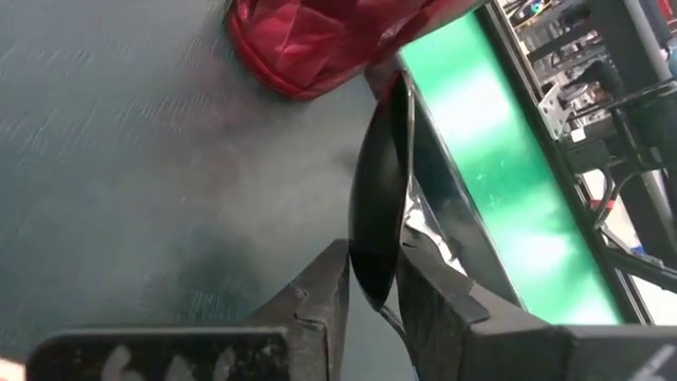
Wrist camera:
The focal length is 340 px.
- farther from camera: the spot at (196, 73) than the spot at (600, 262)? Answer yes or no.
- No
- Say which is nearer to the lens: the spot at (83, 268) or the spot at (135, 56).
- The spot at (83, 268)
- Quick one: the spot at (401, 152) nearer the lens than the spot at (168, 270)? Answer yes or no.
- Yes
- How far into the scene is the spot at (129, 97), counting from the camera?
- 13 cm
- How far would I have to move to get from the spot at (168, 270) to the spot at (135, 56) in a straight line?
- 9 cm
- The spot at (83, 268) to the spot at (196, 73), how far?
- 9 cm
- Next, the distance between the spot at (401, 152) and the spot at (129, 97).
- 11 cm
